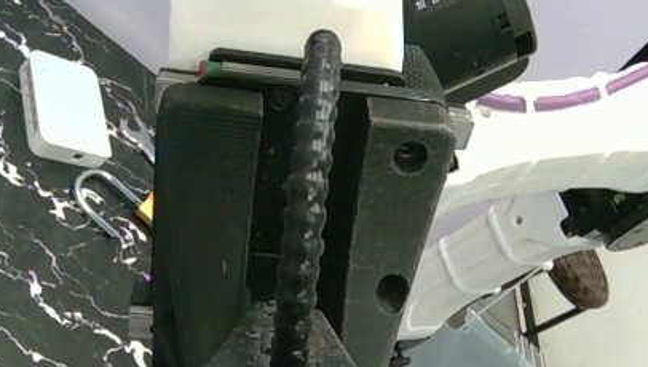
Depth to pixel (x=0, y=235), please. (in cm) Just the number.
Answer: 52.4
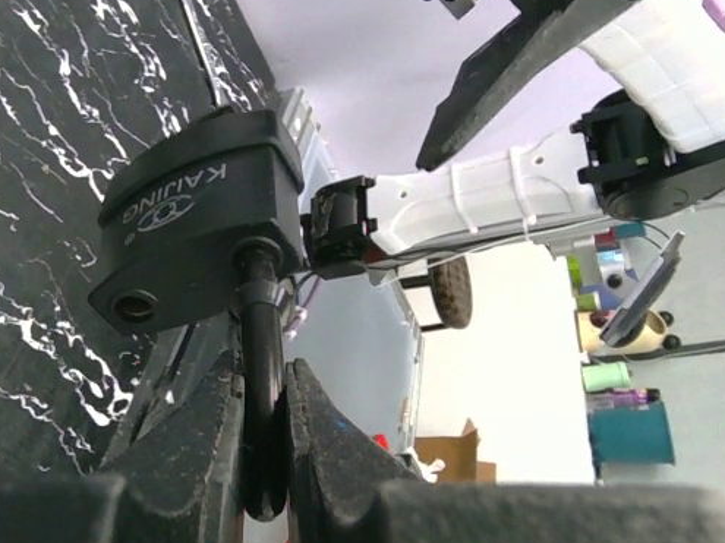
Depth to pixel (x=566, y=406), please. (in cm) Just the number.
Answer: 261.4
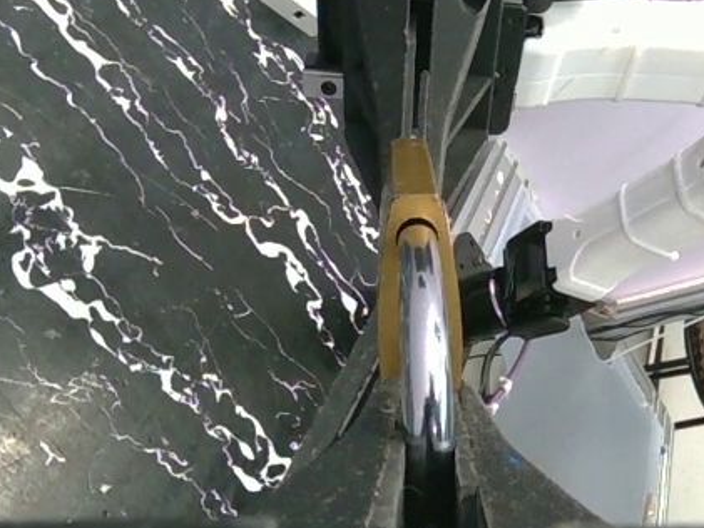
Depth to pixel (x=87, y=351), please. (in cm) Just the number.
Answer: 41.6
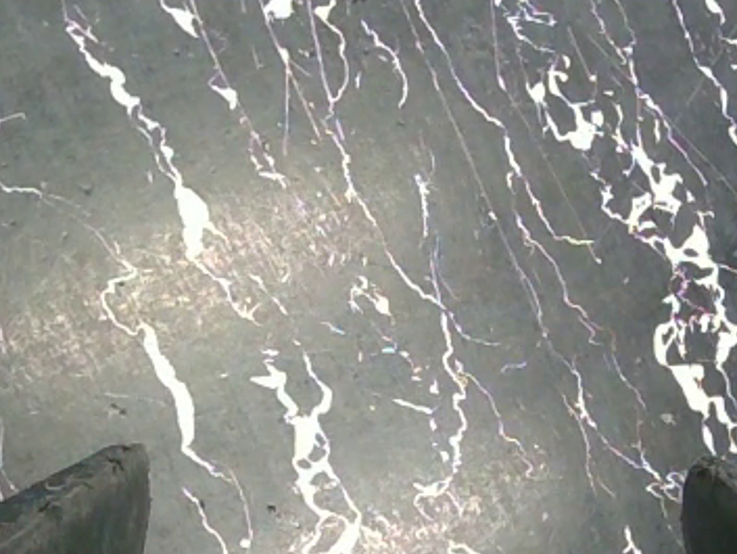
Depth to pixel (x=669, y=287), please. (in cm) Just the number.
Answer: 43.8
